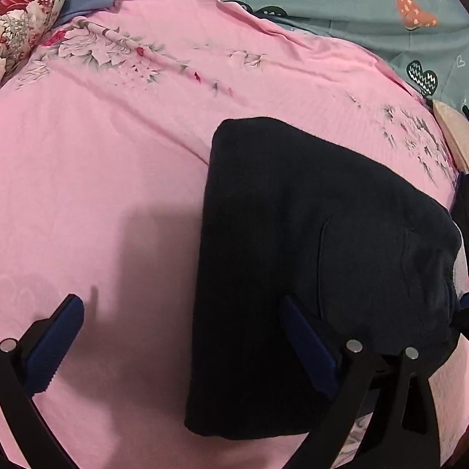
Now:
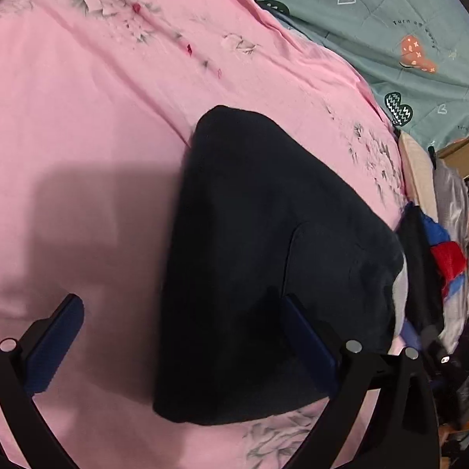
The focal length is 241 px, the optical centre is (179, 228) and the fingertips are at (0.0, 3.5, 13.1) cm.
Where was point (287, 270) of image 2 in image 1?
[320, 269]
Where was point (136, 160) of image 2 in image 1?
[161, 190]
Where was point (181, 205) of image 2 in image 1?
[203, 225]
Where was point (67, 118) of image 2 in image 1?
[95, 164]
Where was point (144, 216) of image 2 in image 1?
[174, 242]
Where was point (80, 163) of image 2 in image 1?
[110, 201]
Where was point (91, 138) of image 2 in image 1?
[118, 177]
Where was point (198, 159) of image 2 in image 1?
[213, 176]
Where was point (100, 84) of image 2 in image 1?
[120, 128]
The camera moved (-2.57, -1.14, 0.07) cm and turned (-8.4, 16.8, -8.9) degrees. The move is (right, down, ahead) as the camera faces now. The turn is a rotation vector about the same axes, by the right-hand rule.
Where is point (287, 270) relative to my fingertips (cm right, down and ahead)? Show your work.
Same point in image 1: (320, 269)
Lens distortion: too large to triangulate
Depth ~ 11.5 cm
Right of the camera ~ 5.6 cm
Down from the camera ~ 2.2 cm
Offset = (right, down, depth) - fingertips = (5.6, 2.2, 11.5) - (0.0, 3.5, 13.1) = (5.6, -1.3, -1.6) cm
Between the fingers? no
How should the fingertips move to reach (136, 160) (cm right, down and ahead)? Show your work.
Same point in image 1: (161, 190)
Lens distortion: small
Without the rotation = (161, 190) rotated by (8.4, -16.8, 8.9) degrees = (94, 140)
Parallax in x = 94 - 136 = -42 px
Pixels from centre = 94 - 179 = -85 px
Depth = (focal length * move right - pixels from centre * move ahead) / parallax = (241 * (-2.57) - (-85) * 0.07) / (-42) = (-619.37 - (-5.95)) / (-42) = -613.42 / (-42) = 14.6 cm
Right of the camera ~ -2.7 cm
Down from the camera ~ -4.3 cm
Offset = (right, down, depth) - fingertips = (-2.7, -4.3, 14.6) - (0.0, 3.5, 13.1) = (-2.7, -7.8, 1.5) cm
Between the fingers? no
